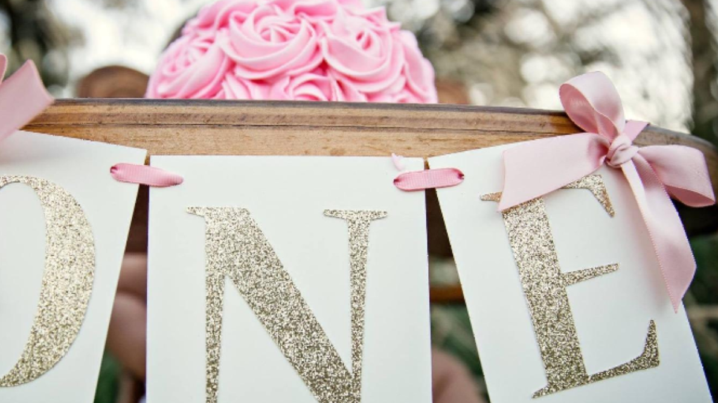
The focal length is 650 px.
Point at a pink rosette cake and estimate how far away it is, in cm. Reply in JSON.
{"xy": [294, 51], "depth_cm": 35.5}
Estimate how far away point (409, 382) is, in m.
0.299
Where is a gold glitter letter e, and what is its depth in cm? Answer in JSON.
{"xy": [555, 294], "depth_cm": 30.7}
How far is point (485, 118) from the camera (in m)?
0.311
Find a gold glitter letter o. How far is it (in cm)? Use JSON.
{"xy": [54, 286], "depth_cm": 29.5}
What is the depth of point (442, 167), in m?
0.309
